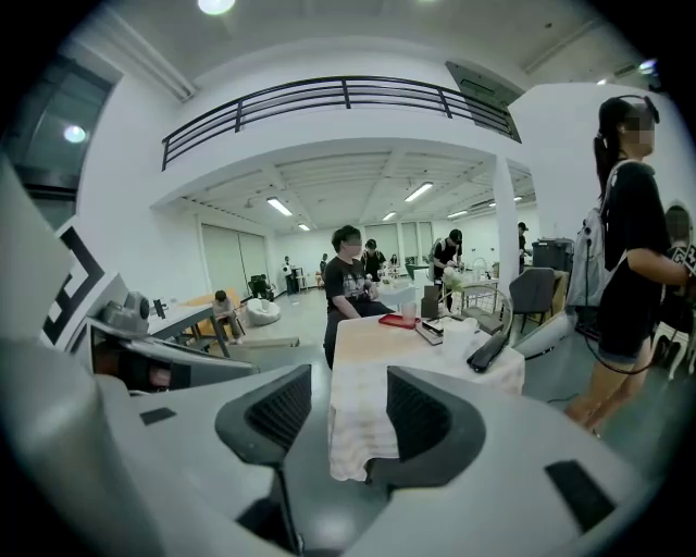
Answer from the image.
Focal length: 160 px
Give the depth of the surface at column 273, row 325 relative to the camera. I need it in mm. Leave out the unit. 3333
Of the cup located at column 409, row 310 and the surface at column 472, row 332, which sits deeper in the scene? cup located at column 409, row 310
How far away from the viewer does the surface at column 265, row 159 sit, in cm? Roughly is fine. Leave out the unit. 161
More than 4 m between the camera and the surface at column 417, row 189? No
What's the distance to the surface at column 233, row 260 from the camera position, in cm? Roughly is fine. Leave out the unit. 389
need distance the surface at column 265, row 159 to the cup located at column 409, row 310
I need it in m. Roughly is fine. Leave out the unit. 2.27
